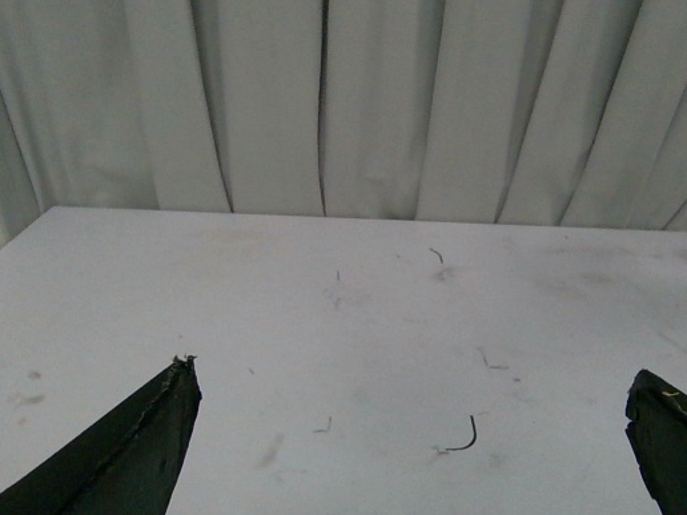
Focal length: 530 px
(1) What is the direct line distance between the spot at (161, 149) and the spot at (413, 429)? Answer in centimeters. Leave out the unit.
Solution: 44.3
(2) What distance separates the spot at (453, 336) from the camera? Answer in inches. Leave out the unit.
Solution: 20.1
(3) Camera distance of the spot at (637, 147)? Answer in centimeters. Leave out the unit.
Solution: 60.4
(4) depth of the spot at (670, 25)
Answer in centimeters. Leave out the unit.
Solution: 51.5
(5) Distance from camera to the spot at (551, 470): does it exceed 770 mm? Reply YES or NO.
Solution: NO.
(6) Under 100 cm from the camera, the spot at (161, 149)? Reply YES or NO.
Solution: YES.
